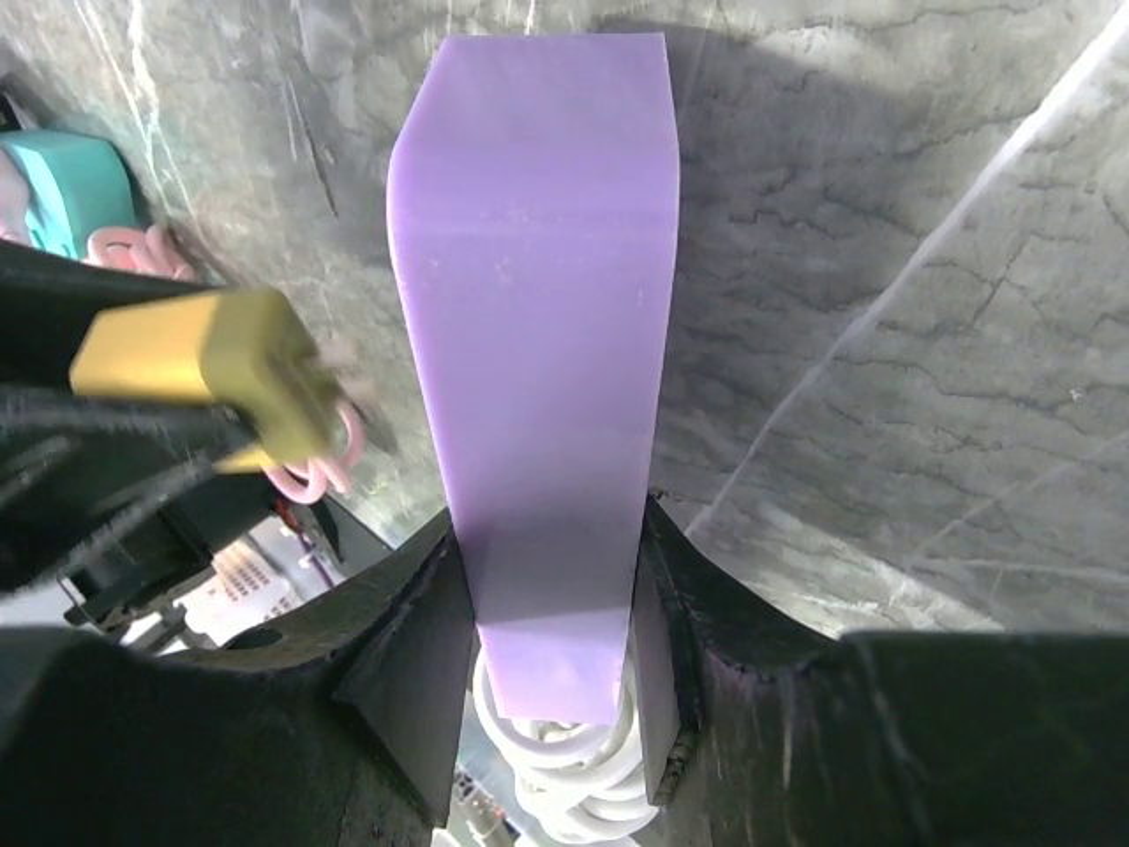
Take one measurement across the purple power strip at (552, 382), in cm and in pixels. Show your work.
Real span: about 3.0 cm
Edges: (420, 382), (660, 382)
Span in pixels = 660 - 420 = 240 px
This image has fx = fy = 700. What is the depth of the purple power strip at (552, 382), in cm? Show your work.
Depth = focal length * real span / span in pixels = 700 * 3.0 / 240 = 8.8 cm
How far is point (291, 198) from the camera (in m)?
0.224
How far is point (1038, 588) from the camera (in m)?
0.112
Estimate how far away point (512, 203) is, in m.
0.070
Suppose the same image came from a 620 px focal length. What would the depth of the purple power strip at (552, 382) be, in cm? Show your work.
Depth = focal length * real span / span in pixels = 620 * 3.0 / 240 = 7.8 cm
